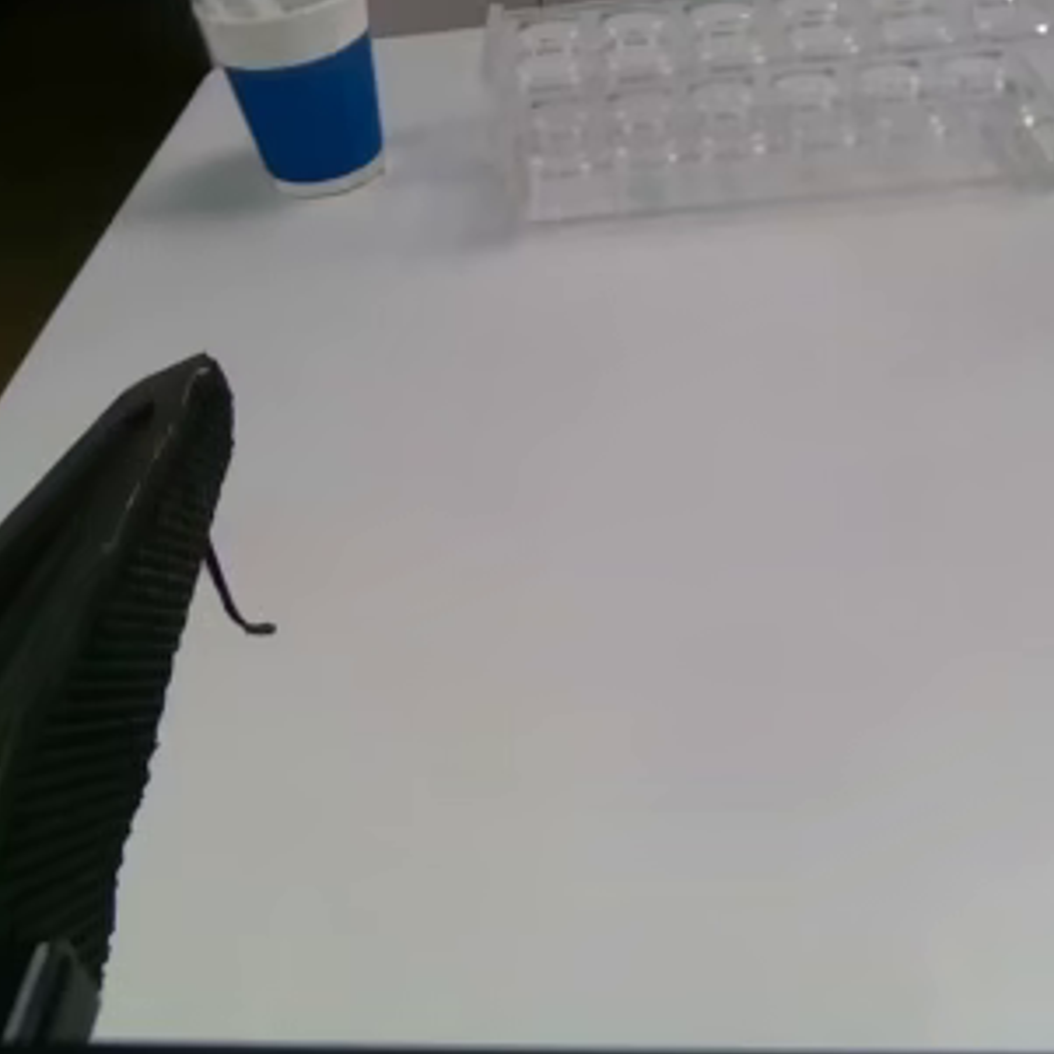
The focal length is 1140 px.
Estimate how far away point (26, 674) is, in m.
0.077
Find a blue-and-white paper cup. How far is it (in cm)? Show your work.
Pixel: (288, 57)
Opposite edges: (288, 13), (355, 182)
Size in the image = √((355 - 288)² + (182 - 13)²) = 182 px
True size ≈ 8.4 cm
Depth = focal length · true size / size in the image = 1140 · 8.4 / 182 = 52.6 cm
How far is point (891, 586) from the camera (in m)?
0.325
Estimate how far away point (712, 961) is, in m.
0.254
